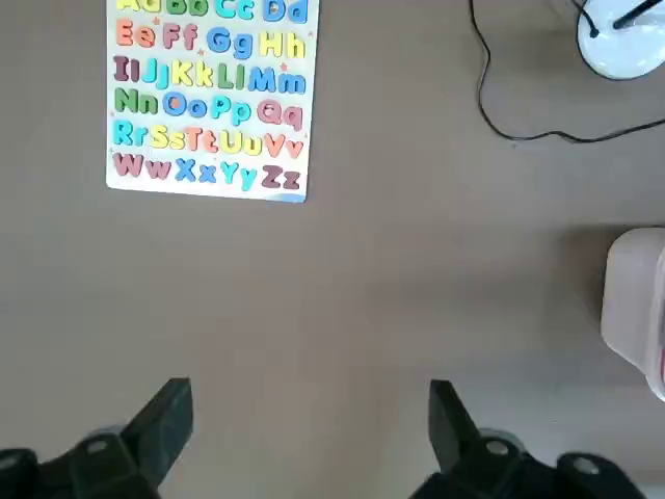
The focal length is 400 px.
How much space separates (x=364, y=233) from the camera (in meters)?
0.61

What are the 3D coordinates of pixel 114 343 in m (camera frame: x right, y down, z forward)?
(-0.355, 0.143, 0.649)

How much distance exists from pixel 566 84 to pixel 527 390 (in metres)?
0.47

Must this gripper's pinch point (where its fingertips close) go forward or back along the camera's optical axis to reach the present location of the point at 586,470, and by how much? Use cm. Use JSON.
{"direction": "back", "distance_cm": 6.9}

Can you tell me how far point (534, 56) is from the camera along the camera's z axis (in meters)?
0.57

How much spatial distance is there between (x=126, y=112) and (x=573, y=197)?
2.224 feet

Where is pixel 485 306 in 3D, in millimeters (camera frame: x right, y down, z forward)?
(237, 80, 630)

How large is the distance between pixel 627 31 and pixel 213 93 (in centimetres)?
58.6

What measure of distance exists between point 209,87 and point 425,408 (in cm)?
59.9

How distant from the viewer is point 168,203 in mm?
612

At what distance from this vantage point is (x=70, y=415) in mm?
670

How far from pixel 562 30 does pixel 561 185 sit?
21.7 cm

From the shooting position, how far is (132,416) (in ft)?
2.19

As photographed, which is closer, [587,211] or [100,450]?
[100,450]

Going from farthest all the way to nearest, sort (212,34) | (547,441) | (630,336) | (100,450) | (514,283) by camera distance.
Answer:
(547,441) → (514,283) → (212,34) → (630,336) → (100,450)

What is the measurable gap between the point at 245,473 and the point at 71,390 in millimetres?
322

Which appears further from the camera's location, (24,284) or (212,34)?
(24,284)

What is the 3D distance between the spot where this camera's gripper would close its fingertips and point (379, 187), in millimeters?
479

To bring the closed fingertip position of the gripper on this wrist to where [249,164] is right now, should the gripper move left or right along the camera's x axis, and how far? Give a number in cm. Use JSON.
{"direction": "left", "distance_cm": 11.7}

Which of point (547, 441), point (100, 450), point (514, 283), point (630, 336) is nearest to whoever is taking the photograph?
point (100, 450)

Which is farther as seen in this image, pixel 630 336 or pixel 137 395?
pixel 137 395

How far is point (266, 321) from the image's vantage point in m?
0.64

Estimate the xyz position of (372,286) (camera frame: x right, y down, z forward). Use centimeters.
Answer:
(5.9, 4.8, 62.7)

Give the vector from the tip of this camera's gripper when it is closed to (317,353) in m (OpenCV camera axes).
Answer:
(-0.019, 0.107, 0.490)

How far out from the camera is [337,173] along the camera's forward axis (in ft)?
1.97

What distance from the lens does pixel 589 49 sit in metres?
0.56

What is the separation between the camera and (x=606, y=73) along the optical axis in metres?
0.57
